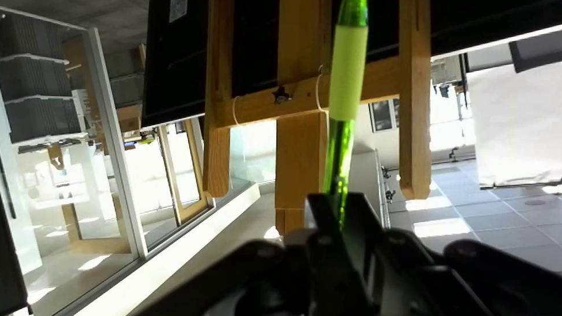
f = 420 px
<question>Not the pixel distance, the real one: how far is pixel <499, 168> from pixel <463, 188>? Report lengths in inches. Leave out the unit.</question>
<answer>128.4</answer>
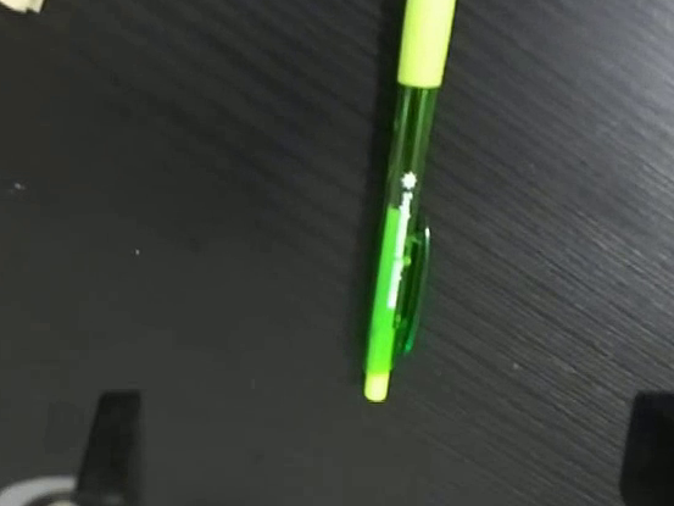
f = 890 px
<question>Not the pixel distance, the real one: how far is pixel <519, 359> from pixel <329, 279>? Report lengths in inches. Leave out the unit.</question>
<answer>2.3</answer>
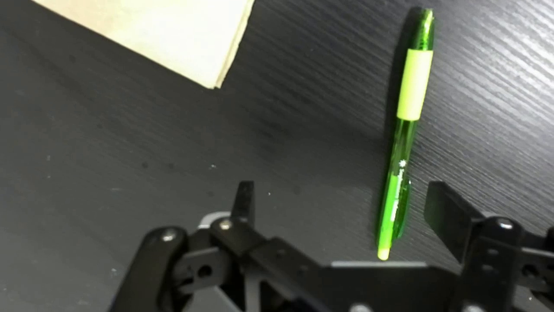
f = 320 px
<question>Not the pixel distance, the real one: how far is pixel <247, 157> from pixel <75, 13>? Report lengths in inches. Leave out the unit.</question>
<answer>4.3</answer>
